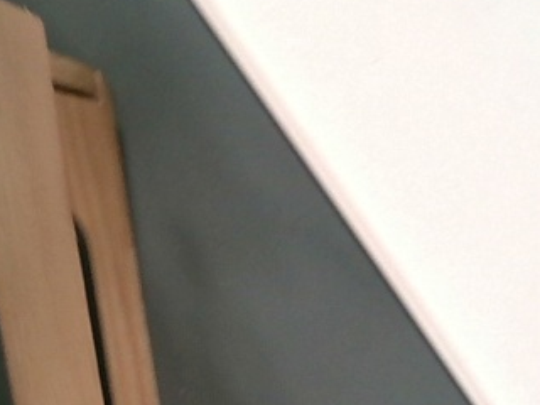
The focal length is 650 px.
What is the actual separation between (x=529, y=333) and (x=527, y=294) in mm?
22

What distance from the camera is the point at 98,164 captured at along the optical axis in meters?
0.359

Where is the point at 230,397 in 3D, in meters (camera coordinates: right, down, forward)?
(-0.024, 0.119, 0.386)

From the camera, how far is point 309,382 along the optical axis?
1.232 feet

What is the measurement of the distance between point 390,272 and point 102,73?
0.672ft

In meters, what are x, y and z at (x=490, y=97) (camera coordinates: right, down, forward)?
(0.116, -0.055, 0.352)

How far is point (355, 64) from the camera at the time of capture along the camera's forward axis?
1.195ft

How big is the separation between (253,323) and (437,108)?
0.159 m

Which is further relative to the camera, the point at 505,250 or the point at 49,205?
the point at 505,250

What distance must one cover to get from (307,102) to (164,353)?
0.173 meters

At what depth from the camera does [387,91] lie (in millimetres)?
361

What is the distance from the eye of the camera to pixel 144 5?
0.388 meters

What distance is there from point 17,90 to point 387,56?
21.0cm

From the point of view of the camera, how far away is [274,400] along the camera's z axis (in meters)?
0.380

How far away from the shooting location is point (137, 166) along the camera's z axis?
39.3 centimetres

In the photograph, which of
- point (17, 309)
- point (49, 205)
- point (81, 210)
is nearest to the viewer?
point (17, 309)

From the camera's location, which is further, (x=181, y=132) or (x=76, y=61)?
(x=181, y=132)

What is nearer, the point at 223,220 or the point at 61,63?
the point at 61,63

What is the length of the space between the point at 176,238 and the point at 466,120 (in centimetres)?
17.7

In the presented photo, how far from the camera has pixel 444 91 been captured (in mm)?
356

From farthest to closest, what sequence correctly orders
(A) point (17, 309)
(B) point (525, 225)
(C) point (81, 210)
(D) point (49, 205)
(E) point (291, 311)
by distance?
(E) point (291, 311)
(B) point (525, 225)
(C) point (81, 210)
(D) point (49, 205)
(A) point (17, 309)

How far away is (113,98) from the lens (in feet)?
1.293

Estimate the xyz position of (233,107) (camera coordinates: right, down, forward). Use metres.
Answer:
(-0.021, -0.054, 0.380)
